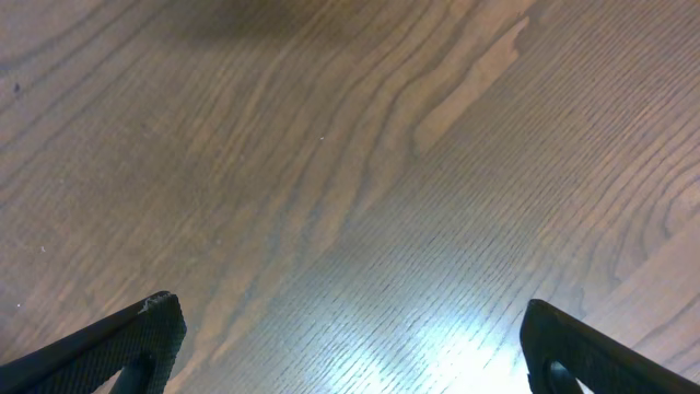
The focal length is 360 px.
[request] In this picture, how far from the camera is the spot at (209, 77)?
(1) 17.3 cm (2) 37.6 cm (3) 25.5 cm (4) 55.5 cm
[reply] (3)
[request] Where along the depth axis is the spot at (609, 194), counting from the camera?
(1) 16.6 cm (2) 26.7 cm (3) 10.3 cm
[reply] (2)
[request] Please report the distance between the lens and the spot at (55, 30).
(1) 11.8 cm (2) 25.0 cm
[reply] (2)
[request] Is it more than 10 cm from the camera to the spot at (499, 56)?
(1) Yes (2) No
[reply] (1)
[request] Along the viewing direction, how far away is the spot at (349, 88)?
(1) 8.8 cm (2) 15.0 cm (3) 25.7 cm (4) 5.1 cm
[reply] (3)
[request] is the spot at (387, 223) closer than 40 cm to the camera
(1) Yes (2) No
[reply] (1)
